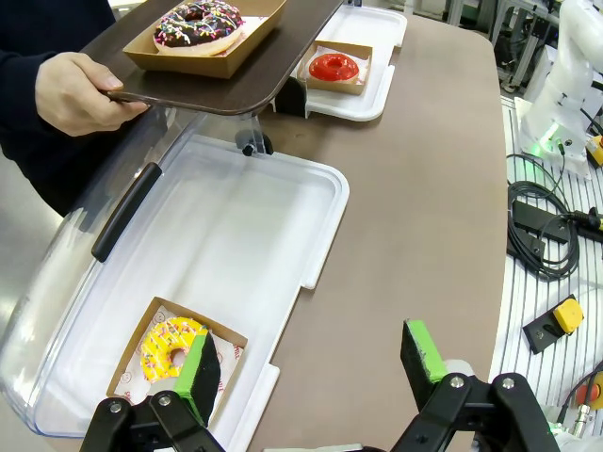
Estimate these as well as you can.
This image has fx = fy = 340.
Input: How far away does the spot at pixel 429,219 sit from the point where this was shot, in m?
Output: 0.464
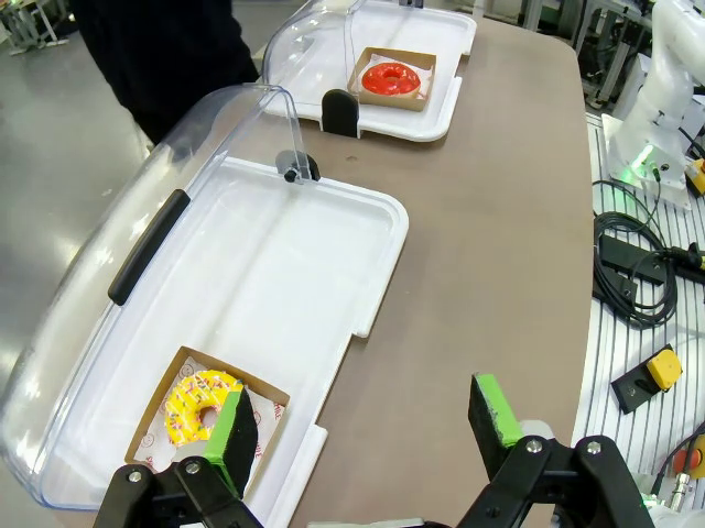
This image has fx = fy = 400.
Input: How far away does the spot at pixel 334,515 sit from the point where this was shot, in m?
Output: 0.330
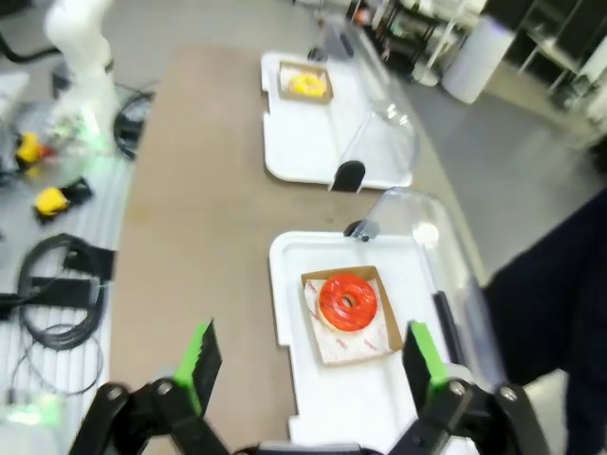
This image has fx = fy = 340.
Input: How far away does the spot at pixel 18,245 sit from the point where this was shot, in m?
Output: 0.563
